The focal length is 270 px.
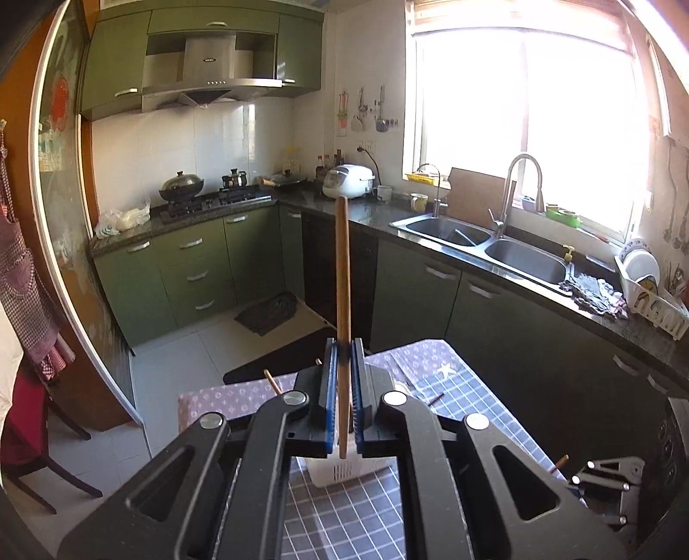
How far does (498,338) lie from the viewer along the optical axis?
0.814m

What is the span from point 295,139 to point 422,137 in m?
1.164

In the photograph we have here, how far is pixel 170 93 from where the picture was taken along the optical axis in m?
1.034

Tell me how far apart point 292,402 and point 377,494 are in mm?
358

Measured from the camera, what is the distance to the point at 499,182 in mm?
1118

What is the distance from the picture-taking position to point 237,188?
68.02 inches

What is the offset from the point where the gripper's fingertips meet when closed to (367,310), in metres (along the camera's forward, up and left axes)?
(1.238, -0.114, -0.131)

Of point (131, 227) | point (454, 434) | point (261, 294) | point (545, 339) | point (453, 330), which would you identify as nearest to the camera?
point (454, 434)

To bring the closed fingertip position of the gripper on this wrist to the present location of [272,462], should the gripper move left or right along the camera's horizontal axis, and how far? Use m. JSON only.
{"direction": "left", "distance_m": 0.018}

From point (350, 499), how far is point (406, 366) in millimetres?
313

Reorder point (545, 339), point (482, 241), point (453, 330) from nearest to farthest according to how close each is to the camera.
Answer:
point (545, 339) < point (453, 330) < point (482, 241)

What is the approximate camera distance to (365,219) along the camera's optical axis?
1238mm

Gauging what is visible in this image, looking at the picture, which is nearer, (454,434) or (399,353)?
(454,434)

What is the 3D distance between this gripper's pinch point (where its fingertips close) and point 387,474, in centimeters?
34.1

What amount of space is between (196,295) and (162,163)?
1.026 m

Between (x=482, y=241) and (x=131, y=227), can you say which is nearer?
(x=482, y=241)

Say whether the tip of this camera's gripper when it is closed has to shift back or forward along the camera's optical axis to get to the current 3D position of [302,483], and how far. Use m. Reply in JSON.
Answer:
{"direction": "forward", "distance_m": 0.184}

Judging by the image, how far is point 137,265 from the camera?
3.978 ft

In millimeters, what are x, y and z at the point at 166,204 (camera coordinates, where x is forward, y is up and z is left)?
(1627, 590, 1338)

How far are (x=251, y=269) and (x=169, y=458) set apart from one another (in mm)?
1832

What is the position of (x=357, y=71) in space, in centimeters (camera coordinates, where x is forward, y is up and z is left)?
(146.0, 151.6, -11.0)

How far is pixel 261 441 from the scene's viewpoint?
0.065 metres

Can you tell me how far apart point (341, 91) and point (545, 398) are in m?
2.230

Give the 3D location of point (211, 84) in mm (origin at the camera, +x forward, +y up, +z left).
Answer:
(1140, 1214, 806)

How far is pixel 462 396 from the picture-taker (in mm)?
461

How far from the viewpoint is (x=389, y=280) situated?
1165mm

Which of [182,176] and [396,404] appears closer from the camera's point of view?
[396,404]
